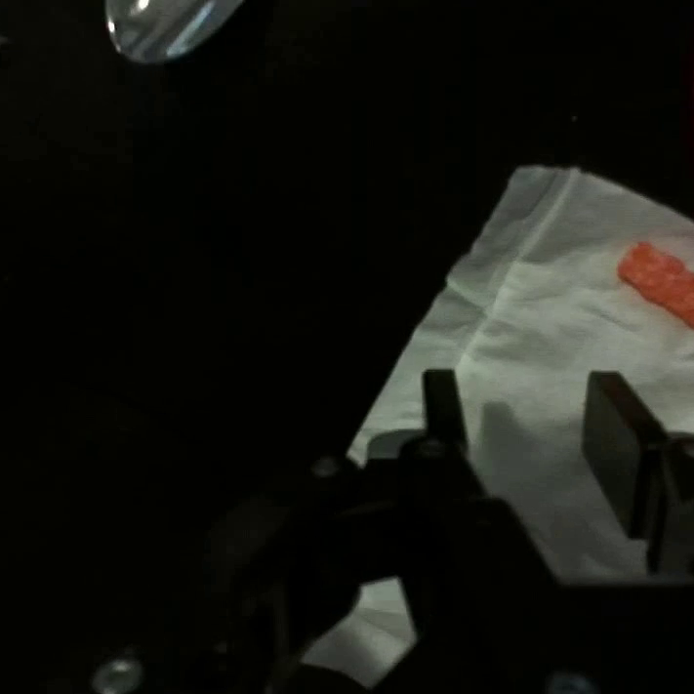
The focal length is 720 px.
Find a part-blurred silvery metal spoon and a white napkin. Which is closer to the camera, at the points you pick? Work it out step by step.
Part-blurred silvery metal spoon: pixel (163, 21), depth ≈ 18.3 cm
White napkin: pixel (536, 319), depth ≈ 20.9 cm
Depths: 18.3 < 20.9
Closer: part-blurred silvery metal spoon
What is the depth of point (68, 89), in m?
0.215
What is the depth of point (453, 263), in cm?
21.0
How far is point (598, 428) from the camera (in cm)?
15.8
